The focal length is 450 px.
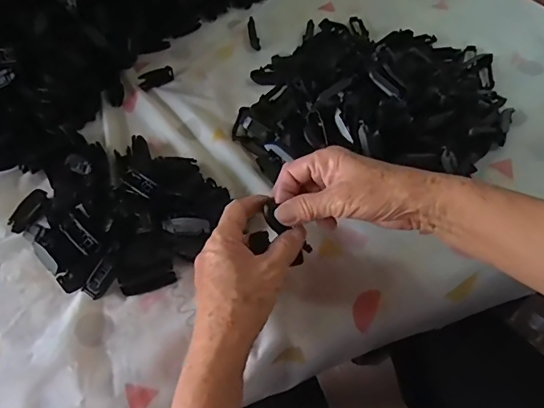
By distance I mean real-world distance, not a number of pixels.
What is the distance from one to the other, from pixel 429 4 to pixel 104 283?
0.614m

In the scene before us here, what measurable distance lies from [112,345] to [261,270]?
156 mm

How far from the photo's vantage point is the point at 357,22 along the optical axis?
2.204ft

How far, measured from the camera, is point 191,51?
652 mm

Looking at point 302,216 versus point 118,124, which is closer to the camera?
point 302,216

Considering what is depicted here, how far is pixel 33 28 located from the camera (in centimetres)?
57.4

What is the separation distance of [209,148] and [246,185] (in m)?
0.075

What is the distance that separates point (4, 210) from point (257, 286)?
1.035 ft

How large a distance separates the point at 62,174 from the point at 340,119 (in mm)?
301

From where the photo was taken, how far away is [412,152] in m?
0.467

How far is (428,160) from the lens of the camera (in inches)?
18.26

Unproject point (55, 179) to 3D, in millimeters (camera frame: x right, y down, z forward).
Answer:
(-229, -26, 478)

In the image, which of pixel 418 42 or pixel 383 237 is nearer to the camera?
pixel 383 237

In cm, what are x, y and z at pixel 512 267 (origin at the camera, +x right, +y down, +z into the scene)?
(17.7, 4.6, 33.2)

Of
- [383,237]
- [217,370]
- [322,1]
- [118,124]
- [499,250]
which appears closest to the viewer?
[217,370]

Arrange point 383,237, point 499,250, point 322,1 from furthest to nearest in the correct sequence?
point 322,1, point 383,237, point 499,250

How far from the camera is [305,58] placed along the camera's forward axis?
62.1cm

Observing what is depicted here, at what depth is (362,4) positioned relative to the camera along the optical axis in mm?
699

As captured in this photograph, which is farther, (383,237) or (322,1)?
(322,1)

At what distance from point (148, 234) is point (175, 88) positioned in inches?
9.69

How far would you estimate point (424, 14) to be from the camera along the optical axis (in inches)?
26.66

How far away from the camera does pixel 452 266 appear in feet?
1.398

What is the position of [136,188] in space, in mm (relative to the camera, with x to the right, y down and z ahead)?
(-133, -15, 442)
